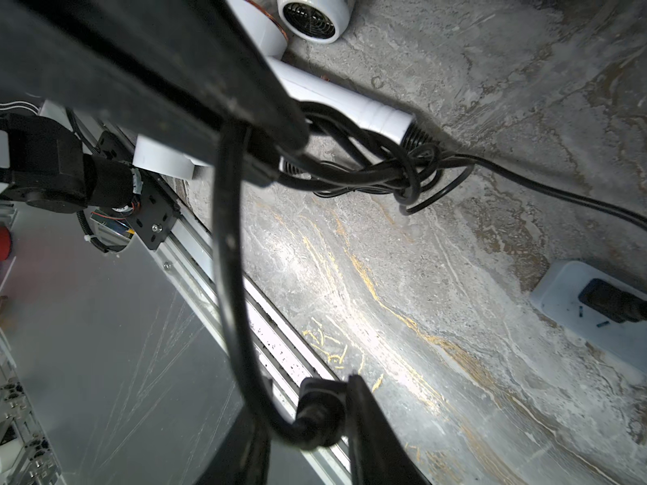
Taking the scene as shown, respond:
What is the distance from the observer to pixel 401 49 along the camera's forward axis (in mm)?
273

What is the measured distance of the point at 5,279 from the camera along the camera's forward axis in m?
0.507

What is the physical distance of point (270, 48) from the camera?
0.275 m

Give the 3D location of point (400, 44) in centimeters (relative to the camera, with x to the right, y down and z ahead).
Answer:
(7.6, -18.6, 27.3)

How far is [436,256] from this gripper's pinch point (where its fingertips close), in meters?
0.202

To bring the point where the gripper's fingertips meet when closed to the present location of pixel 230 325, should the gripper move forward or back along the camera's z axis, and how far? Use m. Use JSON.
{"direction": "back", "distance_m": 0.043}

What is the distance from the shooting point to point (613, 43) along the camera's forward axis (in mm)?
221

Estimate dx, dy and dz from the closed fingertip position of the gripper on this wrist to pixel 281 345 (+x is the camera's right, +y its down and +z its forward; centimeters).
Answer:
(-4.6, 6.0, 21.5)

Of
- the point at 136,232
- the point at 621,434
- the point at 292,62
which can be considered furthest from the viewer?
the point at 136,232

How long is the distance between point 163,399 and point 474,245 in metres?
0.420

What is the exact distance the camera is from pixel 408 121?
0.807 ft

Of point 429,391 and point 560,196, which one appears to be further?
point 429,391

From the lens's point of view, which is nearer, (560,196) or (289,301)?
(560,196)

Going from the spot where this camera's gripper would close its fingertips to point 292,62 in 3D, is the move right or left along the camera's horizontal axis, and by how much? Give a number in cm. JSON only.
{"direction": "left", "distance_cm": 3.3}

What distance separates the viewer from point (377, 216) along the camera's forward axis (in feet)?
0.918

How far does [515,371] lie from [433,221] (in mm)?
137

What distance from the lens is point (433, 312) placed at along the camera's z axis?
0.262 metres

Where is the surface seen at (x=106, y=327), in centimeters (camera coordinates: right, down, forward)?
(-33.4, 12.2, 40.6)

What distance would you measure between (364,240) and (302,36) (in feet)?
0.704

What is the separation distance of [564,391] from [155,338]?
45.4 centimetres

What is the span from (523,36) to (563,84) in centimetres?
5.2

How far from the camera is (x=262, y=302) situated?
323 millimetres

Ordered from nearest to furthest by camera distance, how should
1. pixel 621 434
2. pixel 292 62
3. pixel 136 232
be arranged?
pixel 621 434 < pixel 292 62 < pixel 136 232

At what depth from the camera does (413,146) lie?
0.827 ft

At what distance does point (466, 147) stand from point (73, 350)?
623 millimetres

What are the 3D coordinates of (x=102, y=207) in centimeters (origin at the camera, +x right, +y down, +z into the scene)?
(-30.4, -4.6, 36.0)

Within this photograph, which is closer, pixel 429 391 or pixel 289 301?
pixel 429 391
